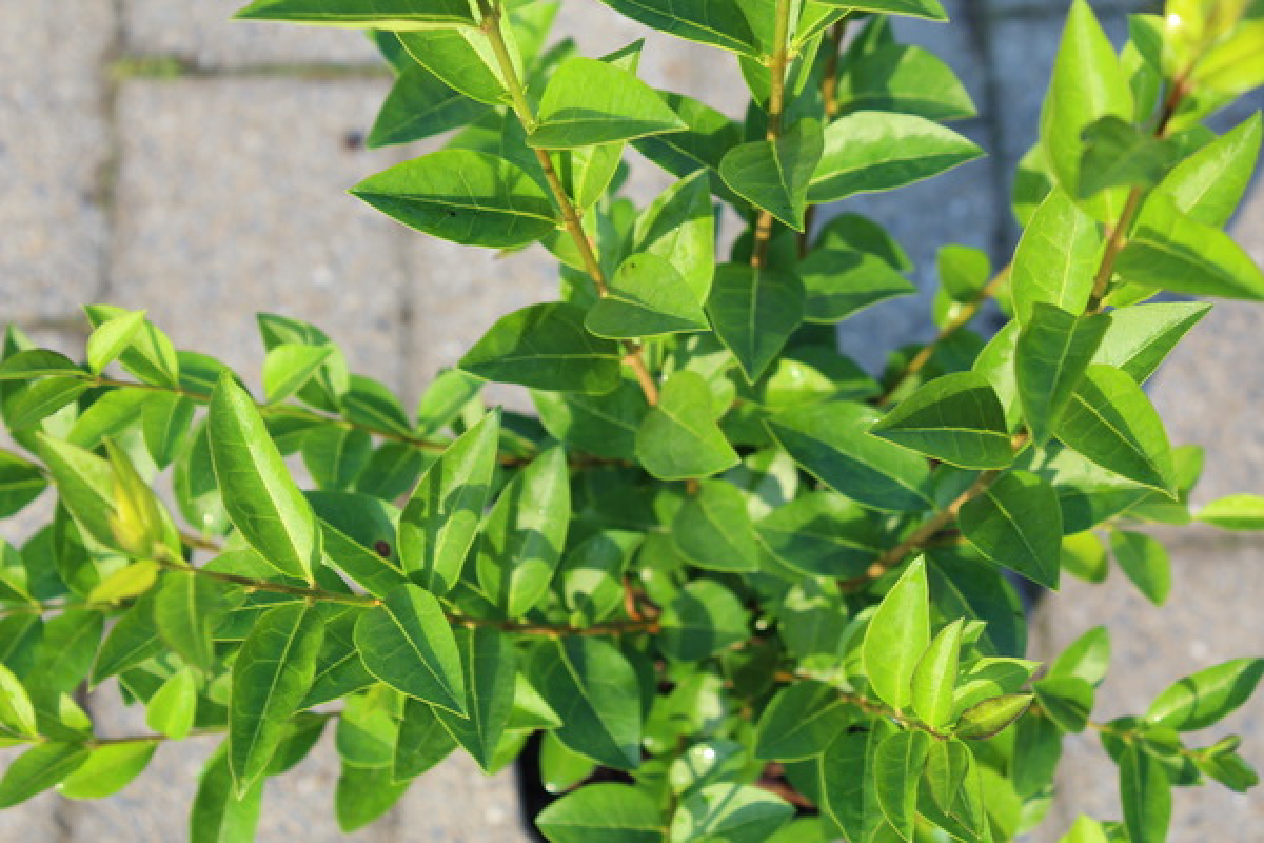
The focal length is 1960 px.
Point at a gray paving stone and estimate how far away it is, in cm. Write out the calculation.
Location: (255, 218)
Edge pixels: (123, 87), (405, 367)
Apparent size = √((405 − 123)² + (367 − 87)²) = 397 px
Actual size ≈ 23.1 cm
Distance = focal length × actual size ÷ apparent size = 1960 × 23.1 ÷ 397 = 114.0 cm
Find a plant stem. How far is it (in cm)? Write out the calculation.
Location: (373, 603)
Edge pixels: (159, 561), (656, 629)
Apparent size = √((656 − 159)² + (629 − 561)²) = 502 px
Actual size ≈ 14.1 cm
Distance = focal length × actual size ÷ apparent size = 1960 × 14.1 ÷ 502 = 55.1 cm
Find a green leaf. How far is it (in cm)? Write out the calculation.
Location: (260, 485)
Edge pixels: (215, 386), (308, 580)
Apparent size = √((308 − 215)² + (580 − 386)²) = 215 px
Actual size ≈ 5.9 cm
Distance = focal length × actual size ÷ apparent size = 1960 × 5.9 ÷ 215 = 53.8 cm
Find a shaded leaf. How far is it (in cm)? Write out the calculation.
Location: (413, 648)
Edge pixels: (380, 605), (464, 715)
Apparent size = √((464 − 380)² + (715 − 605)²) = 138 px
Actual size ≈ 3.8 cm
Distance = focal length × actual size ÷ apparent size = 1960 × 3.8 ÷ 138 = 54.0 cm
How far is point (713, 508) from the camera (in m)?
0.689
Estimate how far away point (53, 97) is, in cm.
117.0
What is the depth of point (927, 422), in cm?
53.6
